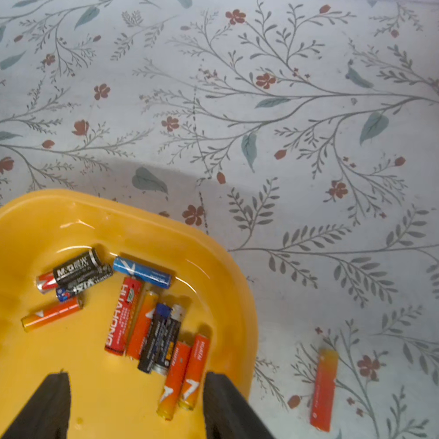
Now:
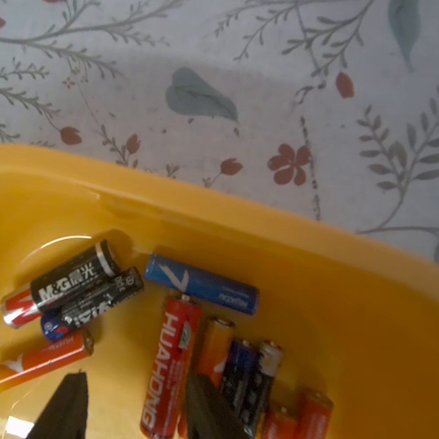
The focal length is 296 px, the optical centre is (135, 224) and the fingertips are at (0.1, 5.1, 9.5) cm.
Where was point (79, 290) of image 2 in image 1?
[78, 272]
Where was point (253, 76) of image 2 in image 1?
[176, 172]
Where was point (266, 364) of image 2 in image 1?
[173, 313]
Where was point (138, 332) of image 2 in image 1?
[108, 297]
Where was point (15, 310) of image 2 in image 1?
[43, 281]
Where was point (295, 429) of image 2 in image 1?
[189, 351]
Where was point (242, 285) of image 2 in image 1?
[162, 272]
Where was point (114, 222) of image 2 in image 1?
[99, 237]
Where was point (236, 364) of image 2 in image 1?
[158, 314]
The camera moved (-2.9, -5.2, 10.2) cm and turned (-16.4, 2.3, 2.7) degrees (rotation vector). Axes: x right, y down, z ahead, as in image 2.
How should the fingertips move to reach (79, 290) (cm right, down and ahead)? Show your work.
Match in image 1: (78, 272)
Lens distortion: small
With the camera's turn undone = (78, 272) rotated by (16.4, -2.3, -2.7) degrees = (66, 190)
Disparity in y = 190 - 290 = -100 px
Pixels from centre = 190 - 224 = -34 px
Depth = (focal length * move down - pixels from centre * move ahead) / disparity = (296 * (-5.2) - (-34) * 10.2) / (-100) = (-1539.2 - (-346.8)) / (-100) = -1192.4 / (-100) = 11.9 cm
Right of the camera: about -2.2 cm
Down from the camera: about 2.5 cm
Offset = (right, down, depth) - fingertips = (-2.2, 2.5, 11.9) - (0.1, 5.1, 9.5) = (-2.3, -2.6, 2.4) cm
Between the fingers? no
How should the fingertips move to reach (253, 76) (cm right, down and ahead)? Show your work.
Match in image 1: (176, 172)
Lens distortion: small
With the camera's turn undone = (176, 172) rotated by (16.4, -2.3, -2.7) degrees = (162, 76)
Disparity in x = 162 - 253 = -91 px
Pixels from centre = 162 - 135 = 27 px
Depth = (focal length * move right - pixels from centre * move ahead) / disparity = (296 * (-2.9) - 27 * 10.2) / (-91) = (-858.4 - 275.4) / (-91) = -1133.8 / (-91) = 12.5 cm
Right of the camera: about 5.0 cm
Down from the camera: about -5.8 cm
Offset = (right, down, depth) - fingertips = (5.0, -5.8, 12.5) - (0.1, 5.1, 9.5) = (4.9, -10.9, 3.0) cm
Between the fingers? no
